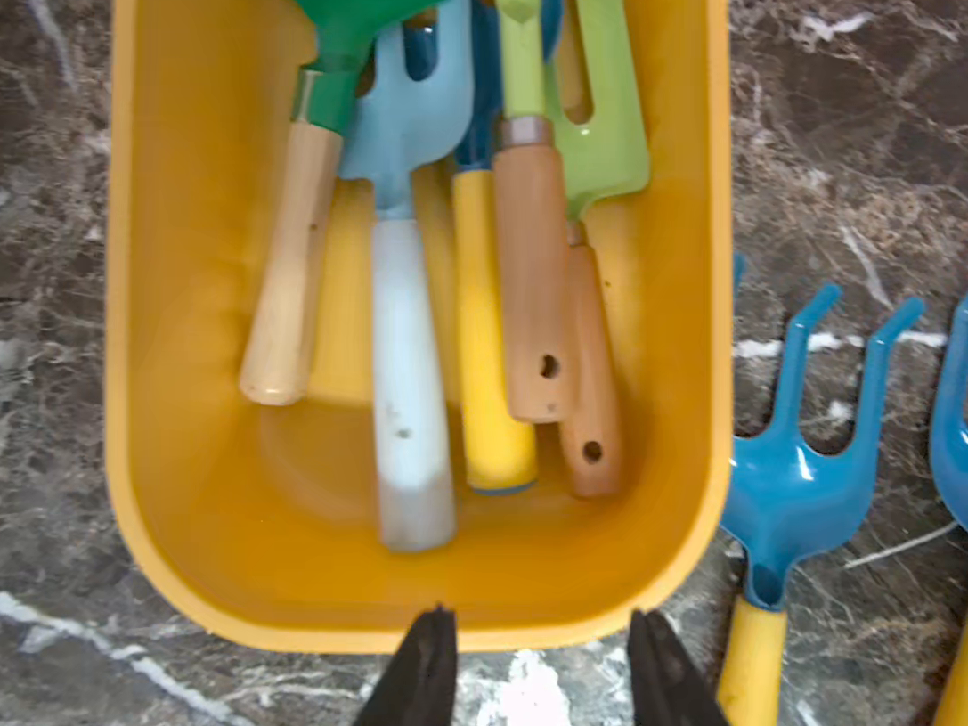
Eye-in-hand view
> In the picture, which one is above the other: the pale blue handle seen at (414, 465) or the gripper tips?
the pale blue handle seen at (414, 465)
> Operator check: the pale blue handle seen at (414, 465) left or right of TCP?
left
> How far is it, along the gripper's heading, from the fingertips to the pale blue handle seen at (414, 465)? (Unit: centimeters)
around 8.9 cm
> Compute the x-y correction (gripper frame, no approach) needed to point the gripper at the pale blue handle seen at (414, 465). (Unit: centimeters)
left: 4.2 cm, down: 4.3 cm
